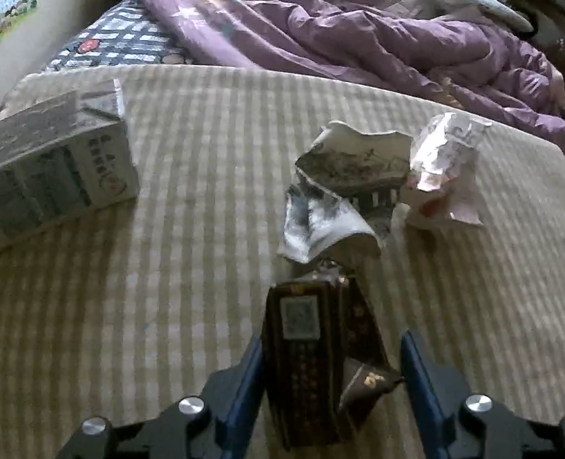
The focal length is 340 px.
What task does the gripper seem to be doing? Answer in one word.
Grasping
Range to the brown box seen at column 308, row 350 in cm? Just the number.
9.0
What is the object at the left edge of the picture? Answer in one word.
Box
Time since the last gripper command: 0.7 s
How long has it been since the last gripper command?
It has been 0.7 s since the last gripper command.
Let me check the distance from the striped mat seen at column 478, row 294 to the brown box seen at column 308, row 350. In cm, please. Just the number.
11.4
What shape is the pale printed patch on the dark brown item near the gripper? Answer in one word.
Square
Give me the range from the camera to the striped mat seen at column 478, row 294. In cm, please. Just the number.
15.5
